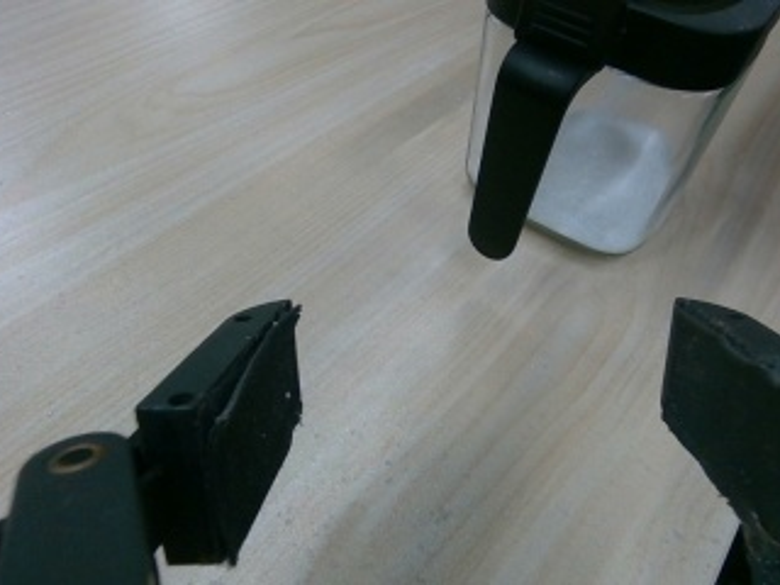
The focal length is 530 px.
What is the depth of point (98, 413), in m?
0.141
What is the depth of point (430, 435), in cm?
14.4
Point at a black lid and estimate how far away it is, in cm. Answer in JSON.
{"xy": [686, 42], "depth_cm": 12.0}
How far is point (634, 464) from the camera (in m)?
0.143
